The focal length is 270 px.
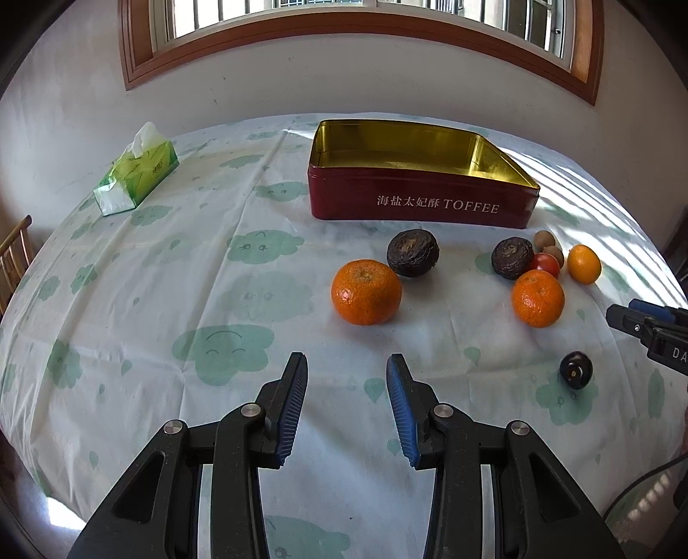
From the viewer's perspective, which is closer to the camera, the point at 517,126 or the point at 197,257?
the point at 197,257

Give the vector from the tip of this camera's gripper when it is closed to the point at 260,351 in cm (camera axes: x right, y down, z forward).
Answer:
(-5.1, 0.2, 2.0)

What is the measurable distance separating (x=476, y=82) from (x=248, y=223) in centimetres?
73.0

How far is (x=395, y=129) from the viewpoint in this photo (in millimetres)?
313

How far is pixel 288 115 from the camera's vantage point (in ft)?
1.606

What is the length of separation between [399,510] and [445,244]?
0.197 meters

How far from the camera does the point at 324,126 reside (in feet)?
0.998

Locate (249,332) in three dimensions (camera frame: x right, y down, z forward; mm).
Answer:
(-61, 26, 159)

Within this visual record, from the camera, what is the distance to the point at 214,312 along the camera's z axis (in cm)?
16.8

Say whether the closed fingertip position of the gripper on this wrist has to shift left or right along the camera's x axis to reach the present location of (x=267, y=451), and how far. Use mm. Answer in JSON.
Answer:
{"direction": "left", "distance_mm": 22}

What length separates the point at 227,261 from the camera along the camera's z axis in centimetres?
20.1

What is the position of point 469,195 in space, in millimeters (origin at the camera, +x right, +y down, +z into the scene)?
(111, -86, 207)

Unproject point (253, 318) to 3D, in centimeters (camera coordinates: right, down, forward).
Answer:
(-6.0, 1.8, 16.6)

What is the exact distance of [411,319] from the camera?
0.165 metres

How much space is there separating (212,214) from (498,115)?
0.795 meters

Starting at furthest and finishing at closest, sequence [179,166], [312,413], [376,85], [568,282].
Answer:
[376,85] > [179,166] > [568,282] > [312,413]

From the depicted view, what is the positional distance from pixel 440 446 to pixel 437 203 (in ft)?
0.668

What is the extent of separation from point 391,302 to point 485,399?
3.21 inches

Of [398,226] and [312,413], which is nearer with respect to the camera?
[312,413]

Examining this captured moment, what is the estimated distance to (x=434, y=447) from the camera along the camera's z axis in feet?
0.208

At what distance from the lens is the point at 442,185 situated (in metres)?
0.202

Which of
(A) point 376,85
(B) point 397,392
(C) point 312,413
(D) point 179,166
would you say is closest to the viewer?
(B) point 397,392

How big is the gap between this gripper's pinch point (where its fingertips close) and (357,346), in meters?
0.024

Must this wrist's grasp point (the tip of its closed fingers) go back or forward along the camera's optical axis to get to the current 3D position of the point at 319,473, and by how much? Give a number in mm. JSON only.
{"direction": "back", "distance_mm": 23}

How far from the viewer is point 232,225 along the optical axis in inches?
9.09

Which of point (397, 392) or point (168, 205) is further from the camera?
point (168, 205)

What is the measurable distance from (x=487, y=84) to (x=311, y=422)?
85.1 cm
